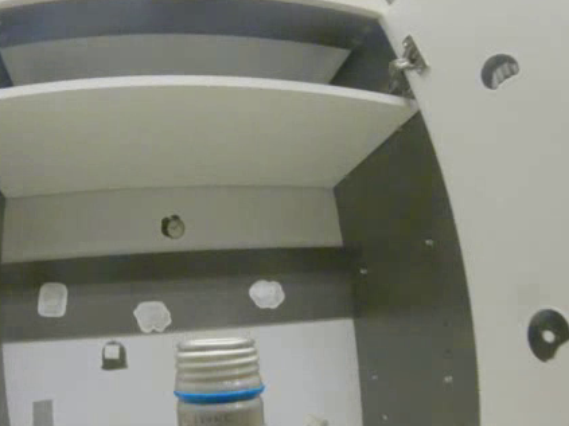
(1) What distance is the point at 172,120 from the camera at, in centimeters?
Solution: 43 cm, roughly.
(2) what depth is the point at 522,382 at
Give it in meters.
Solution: 0.28 m, roughly.
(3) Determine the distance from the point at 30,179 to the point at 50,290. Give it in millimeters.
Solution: roughly 167 mm
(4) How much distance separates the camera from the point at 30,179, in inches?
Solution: 19 in or so.
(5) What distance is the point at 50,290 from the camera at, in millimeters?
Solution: Roughly 482 mm from the viewpoint.
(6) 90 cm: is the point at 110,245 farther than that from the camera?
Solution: No.
